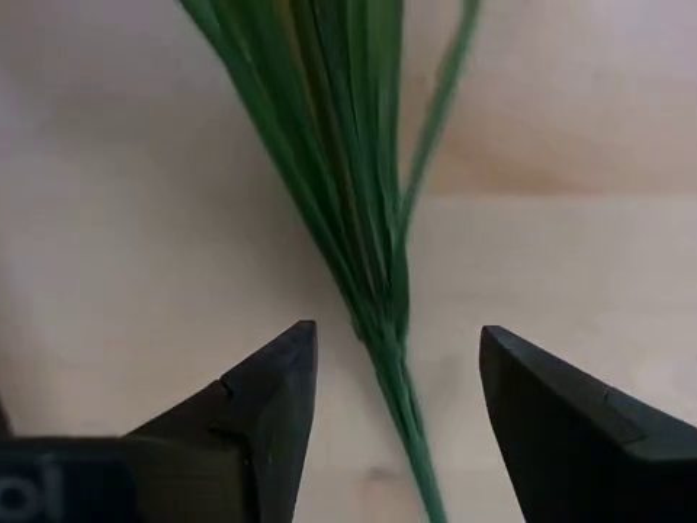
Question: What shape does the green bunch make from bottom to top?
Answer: A fan that widens upward

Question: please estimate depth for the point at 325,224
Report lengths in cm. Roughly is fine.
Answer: 10 centimeters

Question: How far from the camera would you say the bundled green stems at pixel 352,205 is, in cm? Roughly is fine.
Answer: 10 centimeters

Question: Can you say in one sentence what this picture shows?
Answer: A bunch of thin green stems or blades lies on a pale wooden surface, with two dark gripper fingers at the bottom of the view.

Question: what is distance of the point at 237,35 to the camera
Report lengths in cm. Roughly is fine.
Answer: 9 centimeters

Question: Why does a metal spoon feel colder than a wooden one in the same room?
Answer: Metal conducts heat away from the hand faster than wood does.

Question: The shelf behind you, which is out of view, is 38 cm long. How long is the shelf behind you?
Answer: 38 cm

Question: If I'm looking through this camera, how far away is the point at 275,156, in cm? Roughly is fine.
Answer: 10 centimeters

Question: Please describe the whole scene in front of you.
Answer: You are looking at a light wooden surface with a bundle of long green strands on it. The strands are gathered tightly near the bottom and spread apart toward the top. Two dark gripper fingers reach in from the lower left and lower right, on either side of the bundle.

